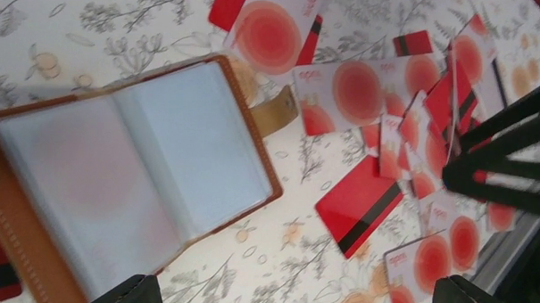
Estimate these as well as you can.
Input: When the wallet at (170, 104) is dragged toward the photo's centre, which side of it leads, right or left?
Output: right
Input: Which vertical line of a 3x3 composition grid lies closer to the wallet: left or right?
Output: left
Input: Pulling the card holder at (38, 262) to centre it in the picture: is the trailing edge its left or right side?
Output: left
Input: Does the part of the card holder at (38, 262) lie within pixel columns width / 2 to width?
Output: no
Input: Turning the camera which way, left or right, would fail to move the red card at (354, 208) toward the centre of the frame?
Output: left
